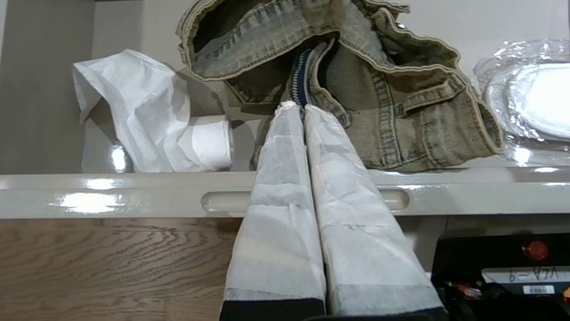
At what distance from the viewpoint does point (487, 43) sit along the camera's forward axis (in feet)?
1.57

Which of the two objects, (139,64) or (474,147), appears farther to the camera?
(139,64)

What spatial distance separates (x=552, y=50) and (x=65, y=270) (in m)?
0.90

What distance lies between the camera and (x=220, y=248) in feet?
2.73

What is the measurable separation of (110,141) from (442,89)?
368 mm

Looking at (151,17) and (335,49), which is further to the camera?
(151,17)

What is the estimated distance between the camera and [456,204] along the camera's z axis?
0.977 ft

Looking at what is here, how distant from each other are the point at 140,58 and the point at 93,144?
0.13m

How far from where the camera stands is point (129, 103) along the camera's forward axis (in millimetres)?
387

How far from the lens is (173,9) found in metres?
0.49

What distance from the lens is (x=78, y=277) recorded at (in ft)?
2.72

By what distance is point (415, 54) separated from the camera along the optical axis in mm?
295

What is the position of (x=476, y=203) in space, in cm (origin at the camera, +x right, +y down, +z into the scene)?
(13.4, 3.0, 29.7)

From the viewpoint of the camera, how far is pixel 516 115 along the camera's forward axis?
0.44m

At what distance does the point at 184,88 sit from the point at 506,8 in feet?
1.26

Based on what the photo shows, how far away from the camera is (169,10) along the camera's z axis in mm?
494

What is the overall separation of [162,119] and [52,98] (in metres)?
0.12

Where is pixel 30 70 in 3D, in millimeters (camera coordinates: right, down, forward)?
(-242, -85, 376)

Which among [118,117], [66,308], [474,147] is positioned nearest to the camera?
[474,147]

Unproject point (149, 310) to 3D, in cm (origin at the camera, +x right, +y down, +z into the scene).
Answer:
(-26.9, 29.7, 81.6)

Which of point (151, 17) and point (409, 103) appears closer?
point (409, 103)

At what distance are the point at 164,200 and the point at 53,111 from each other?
0.680 feet

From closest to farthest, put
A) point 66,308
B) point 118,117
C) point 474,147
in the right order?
1. point 474,147
2. point 118,117
3. point 66,308
